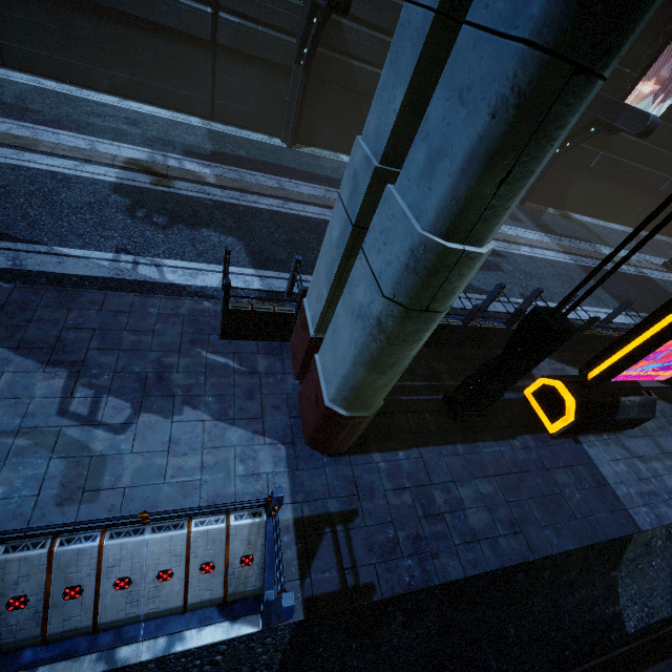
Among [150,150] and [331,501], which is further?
[150,150]

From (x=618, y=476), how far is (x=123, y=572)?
8180 millimetres

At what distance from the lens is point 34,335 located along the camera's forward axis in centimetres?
491

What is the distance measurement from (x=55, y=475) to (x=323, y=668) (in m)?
3.86

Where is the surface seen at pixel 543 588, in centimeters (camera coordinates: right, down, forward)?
(322, 392, 521)

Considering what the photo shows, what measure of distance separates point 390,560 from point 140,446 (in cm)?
353

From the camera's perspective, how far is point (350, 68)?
12039mm

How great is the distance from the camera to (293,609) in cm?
269

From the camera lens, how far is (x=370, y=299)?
10.4 feet

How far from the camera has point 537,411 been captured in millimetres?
6750

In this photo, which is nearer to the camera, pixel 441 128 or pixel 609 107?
pixel 441 128

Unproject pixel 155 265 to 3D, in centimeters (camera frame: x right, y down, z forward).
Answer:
(-354, -139, 661)

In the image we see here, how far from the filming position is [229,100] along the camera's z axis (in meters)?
12.2

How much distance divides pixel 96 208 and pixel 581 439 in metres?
11.3

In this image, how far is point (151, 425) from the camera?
179 inches

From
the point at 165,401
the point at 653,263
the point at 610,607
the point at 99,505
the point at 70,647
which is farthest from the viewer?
the point at 653,263

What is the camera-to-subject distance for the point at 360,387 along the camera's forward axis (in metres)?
3.76

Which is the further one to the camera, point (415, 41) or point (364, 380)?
point (364, 380)

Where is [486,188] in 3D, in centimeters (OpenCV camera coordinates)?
(100, -98, 223)

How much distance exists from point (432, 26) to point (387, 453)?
5.05 metres

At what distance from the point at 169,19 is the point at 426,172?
1276 cm

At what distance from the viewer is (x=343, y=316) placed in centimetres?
378

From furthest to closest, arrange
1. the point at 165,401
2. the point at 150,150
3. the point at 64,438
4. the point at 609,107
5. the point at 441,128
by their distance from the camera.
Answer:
the point at 609,107 > the point at 150,150 > the point at 165,401 > the point at 64,438 > the point at 441,128
